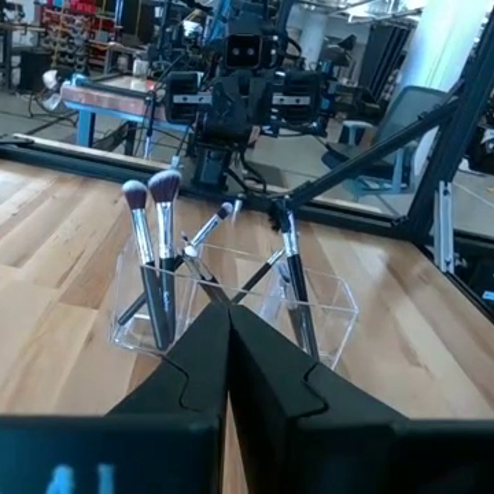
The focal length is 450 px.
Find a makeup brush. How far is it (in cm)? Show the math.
Position in the image: (132, 187)
Edges: (132, 180), (160, 349)
Apparent size = √((160 - 132)² + (349 - 180)²) = 171 px
Actual size ≈ 13.9 cm
Depth = focal length × actual size / apparent size = 450 × 13.9 / 171 = 36.6 cm
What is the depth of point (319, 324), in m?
0.450
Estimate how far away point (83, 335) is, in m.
0.365
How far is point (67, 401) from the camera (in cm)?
29.9
